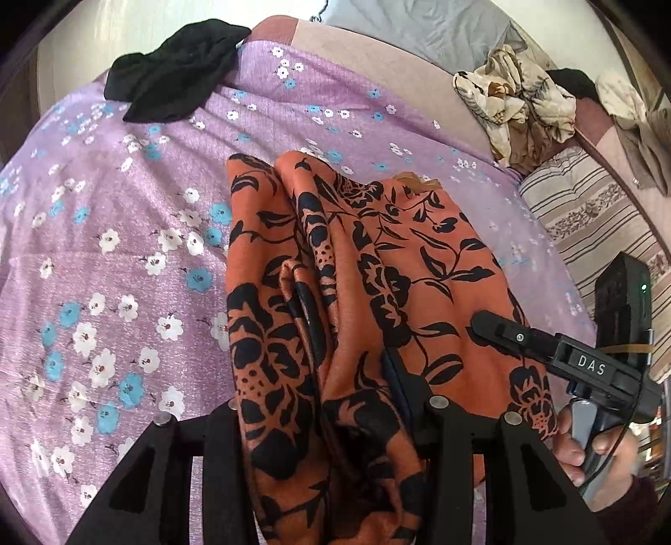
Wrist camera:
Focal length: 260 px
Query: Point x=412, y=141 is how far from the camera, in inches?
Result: Around 17.0 in.
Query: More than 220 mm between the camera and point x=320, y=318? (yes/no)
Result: No.
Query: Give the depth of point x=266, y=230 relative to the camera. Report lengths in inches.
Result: Around 4.4 in.
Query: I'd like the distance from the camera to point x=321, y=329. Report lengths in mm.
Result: Around 92 mm.
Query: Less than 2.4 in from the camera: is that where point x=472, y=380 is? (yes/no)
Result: No.
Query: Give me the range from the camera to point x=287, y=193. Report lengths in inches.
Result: Around 5.4 in.
